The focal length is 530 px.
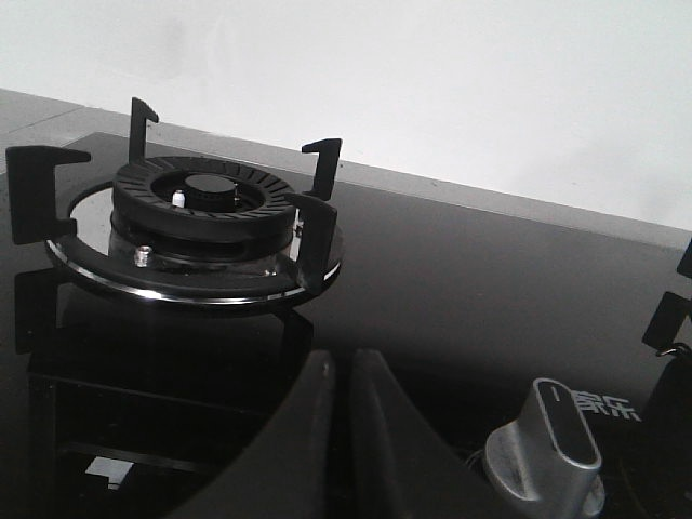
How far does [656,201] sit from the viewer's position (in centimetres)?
60.7

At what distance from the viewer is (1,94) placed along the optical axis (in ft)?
1.853

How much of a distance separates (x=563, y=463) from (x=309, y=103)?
47.2cm

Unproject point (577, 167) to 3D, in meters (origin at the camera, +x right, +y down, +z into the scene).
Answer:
(0.256, -0.079, 0.595)

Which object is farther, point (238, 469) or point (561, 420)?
point (561, 420)

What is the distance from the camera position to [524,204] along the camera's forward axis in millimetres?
580

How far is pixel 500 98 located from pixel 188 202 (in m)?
0.381

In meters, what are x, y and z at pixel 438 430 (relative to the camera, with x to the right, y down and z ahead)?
(0.038, 0.080, 0.222)

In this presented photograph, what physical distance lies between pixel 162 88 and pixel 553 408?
0.519 metres

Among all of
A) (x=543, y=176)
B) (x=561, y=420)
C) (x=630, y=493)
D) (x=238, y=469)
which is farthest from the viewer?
(x=543, y=176)

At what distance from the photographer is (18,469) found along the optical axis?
0.170 meters

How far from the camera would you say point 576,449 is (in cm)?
17.2

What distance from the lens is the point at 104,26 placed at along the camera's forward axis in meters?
0.550

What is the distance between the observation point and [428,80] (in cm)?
56.3

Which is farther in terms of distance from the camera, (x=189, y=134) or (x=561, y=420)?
(x=189, y=134)

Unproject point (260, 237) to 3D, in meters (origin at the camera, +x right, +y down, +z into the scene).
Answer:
(-0.049, 0.000, 0.304)

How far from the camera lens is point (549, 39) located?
0.544 metres

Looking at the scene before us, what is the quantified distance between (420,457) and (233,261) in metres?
0.239

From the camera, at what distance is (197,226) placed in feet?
0.932

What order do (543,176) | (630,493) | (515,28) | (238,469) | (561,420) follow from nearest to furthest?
(238,469) < (561,420) < (630,493) < (515,28) < (543,176)

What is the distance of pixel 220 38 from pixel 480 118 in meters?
0.286

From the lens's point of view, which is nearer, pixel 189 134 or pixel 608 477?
pixel 608 477

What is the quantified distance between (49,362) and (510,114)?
49.9cm
